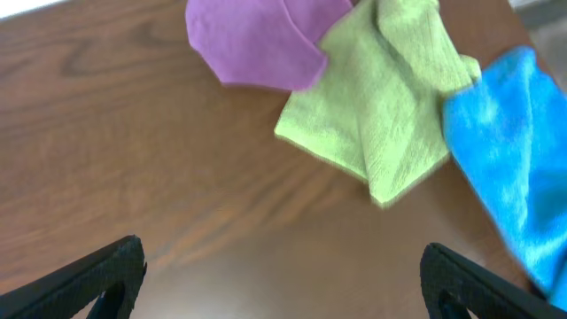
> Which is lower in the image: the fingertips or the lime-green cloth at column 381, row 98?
the fingertips
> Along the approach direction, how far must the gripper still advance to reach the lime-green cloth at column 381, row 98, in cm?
23.6 centimeters
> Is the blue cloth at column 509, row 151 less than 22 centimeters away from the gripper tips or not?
no
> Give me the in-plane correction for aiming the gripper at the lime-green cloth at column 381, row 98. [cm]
right 10.6 centimeters; up 0.1 centimeters
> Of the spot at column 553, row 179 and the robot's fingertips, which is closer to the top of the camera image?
the spot at column 553, row 179
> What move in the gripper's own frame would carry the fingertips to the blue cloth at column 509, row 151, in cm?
right 23.0 centimeters; down 4.2 centimeters; forward 19.5 centimeters
